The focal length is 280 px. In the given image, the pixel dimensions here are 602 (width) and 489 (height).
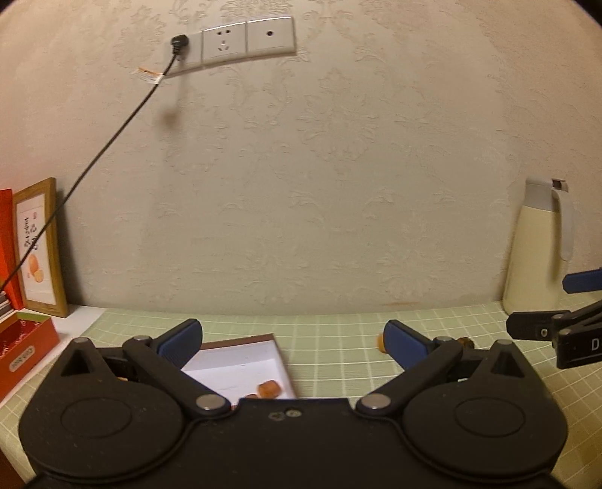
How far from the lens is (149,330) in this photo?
0.469 metres

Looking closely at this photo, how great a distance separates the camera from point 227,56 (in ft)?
1.337

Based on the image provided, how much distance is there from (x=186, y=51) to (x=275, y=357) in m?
0.564

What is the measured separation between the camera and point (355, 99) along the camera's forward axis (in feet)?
1.395

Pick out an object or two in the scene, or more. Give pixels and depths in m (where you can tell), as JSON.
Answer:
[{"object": "cream thermos jug", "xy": [538, 256]}, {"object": "black cable", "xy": [95, 159]}, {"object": "wall socket", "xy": [226, 43], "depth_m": 0.398}]

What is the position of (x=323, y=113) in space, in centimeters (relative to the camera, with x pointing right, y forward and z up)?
(4.8, 43.8, 24.3)

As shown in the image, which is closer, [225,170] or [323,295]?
[225,170]

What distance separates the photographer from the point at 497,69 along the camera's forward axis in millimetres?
364

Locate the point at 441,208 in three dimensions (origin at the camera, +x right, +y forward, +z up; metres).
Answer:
(0.271, 0.467, 0.087)

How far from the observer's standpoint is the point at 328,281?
525mm

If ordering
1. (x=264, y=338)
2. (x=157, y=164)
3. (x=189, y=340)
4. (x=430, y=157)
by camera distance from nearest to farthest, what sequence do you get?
(x=189, y=340)
(x=264, y=338)
(x=430, y=157)
(x=157, y=164)

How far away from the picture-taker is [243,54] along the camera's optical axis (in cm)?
40.6

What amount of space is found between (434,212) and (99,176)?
699mm

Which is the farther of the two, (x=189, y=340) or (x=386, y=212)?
(x=386, y=212)

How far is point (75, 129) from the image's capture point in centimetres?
46.2

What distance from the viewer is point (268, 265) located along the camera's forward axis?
0.525 m

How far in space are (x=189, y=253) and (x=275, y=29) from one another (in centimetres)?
46.7

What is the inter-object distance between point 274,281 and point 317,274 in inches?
3.26
